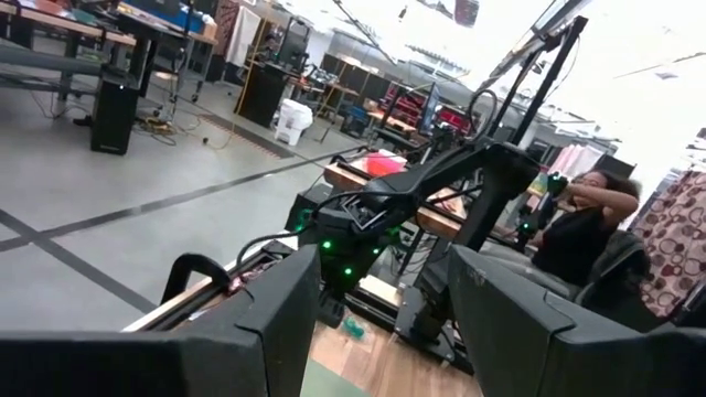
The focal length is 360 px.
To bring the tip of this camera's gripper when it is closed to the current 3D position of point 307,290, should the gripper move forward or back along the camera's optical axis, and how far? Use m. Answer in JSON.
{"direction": "back", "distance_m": 0.026}

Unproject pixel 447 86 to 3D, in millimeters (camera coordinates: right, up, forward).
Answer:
(1426, 1780, 5522)

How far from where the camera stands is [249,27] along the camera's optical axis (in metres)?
5.829

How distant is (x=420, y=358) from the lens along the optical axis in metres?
0.677

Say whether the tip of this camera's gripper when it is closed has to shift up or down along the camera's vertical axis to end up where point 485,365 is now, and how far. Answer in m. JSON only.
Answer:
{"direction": "down", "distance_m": 0.018}

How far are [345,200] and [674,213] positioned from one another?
3622mm

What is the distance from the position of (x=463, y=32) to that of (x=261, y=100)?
326.9 cm

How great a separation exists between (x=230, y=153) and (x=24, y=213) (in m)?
2.366

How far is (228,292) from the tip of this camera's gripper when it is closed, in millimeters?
576

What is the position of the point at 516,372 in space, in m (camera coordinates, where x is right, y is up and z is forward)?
(0.031, -0.033, 0.069)

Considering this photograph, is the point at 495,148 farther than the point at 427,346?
No

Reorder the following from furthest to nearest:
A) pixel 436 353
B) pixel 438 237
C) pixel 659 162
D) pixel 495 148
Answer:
1. pixel 659 162
2. pixel 438 237
3. pixel 436 353
4. pixel 495 148

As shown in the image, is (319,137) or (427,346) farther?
(319,137)

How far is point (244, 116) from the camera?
5890mm

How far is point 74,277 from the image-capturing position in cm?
165.1

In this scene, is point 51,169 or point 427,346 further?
point 51,169

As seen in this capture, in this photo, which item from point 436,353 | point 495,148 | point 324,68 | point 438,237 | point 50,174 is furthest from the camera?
point 324,68

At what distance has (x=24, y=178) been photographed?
2.205 metres

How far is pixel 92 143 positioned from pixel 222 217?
4.223ft

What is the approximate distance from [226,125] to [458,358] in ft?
16.959

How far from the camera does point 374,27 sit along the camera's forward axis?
18.381 ft

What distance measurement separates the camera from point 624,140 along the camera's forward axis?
4.721m

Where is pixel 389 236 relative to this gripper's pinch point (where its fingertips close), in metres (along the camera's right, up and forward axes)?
(0.043, -0.035, 0.442)

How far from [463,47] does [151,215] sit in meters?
4.790

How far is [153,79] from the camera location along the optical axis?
16.932 feet

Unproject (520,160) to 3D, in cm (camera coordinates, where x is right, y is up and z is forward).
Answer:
(26.6, 6.6, 57.3)

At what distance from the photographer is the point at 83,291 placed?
1.591 metres
